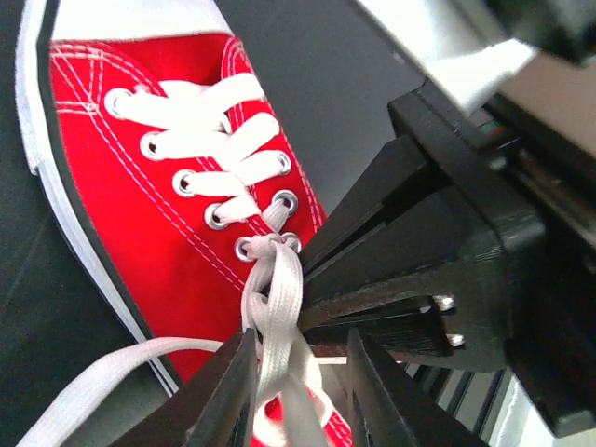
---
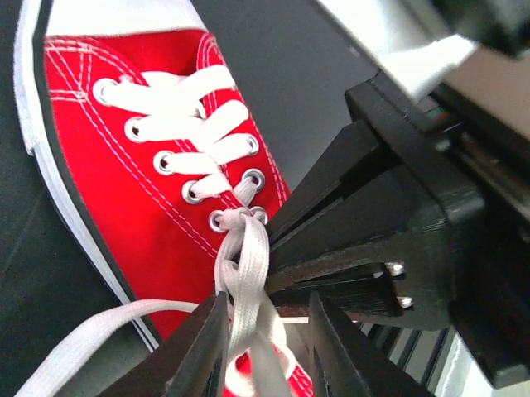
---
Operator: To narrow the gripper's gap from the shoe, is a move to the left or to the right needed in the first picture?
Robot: left
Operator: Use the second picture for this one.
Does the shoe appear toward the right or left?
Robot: left
